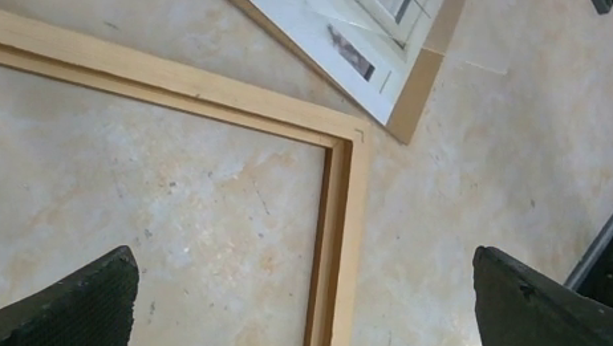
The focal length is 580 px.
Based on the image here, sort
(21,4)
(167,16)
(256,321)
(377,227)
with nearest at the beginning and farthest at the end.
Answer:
(21,4), (167,16), (256,321), (377,227)

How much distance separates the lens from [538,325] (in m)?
0.11

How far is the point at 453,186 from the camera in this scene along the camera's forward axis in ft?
1.40

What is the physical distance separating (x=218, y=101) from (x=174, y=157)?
3.7cm

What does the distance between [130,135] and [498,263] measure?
208mm

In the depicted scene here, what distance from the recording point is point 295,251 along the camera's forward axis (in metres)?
0.34

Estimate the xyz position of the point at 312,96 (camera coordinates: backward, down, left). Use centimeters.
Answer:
(-35.4, -4.7, -0.4)

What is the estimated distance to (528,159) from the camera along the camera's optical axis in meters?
0.48

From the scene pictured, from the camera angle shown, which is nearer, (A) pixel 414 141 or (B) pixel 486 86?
(A) pixel 414 141

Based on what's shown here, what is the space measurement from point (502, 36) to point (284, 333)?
29.8 centimetres

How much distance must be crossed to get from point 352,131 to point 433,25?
121 millimetres

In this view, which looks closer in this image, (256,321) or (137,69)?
(137,69)

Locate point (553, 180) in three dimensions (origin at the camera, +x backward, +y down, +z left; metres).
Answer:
(-0.503, 0.007, -0.218)

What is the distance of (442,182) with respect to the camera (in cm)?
42.0

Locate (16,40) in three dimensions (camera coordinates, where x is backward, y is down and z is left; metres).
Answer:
(-0.244, -0.056, 0.124)

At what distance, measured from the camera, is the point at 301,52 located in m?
0.35

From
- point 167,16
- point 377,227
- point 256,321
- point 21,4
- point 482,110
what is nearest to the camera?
point 21,4

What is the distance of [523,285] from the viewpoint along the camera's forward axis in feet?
0.38

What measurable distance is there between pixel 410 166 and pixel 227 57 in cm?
15.3

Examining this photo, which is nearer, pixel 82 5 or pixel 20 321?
pixel 20 321

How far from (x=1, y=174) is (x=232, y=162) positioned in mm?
116

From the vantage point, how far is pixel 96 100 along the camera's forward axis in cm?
27.8

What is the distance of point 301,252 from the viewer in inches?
13.61
